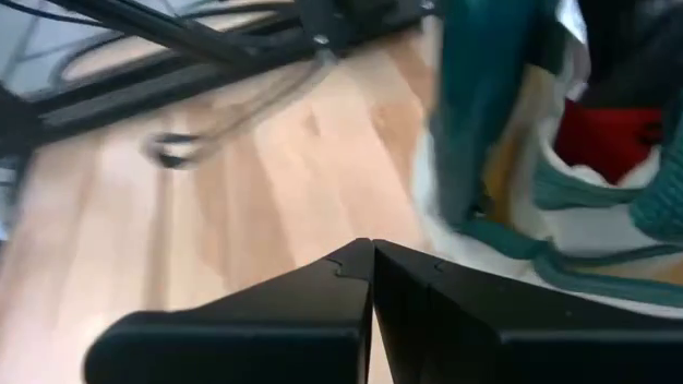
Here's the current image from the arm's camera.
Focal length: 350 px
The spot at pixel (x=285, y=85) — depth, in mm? 341 mm
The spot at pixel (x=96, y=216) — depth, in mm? 289 mm
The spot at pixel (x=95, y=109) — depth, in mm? 348 mm
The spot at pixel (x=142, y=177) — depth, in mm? 305 mm
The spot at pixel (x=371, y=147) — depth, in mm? 279 mm
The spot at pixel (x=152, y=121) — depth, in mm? 347 mm
